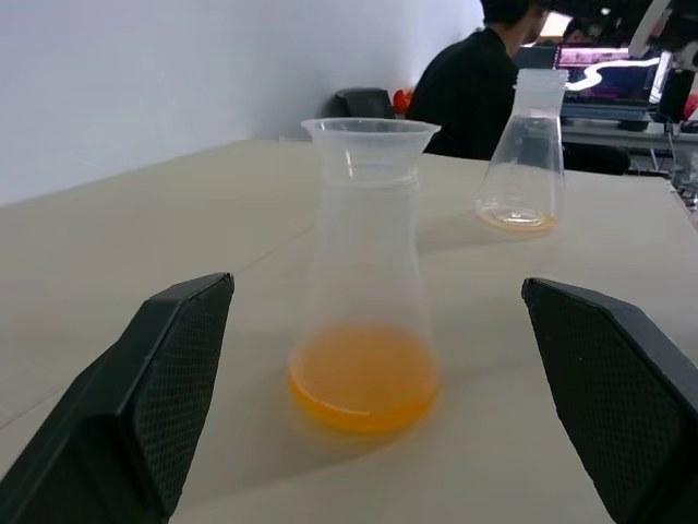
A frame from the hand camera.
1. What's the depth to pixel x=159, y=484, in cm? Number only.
6.4
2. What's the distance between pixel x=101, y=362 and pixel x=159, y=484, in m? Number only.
0.020
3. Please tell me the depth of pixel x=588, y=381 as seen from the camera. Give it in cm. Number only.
7.5
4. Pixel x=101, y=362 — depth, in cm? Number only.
6.2
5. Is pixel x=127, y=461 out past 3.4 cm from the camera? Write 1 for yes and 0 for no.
1
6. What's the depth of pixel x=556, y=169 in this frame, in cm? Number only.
42.0
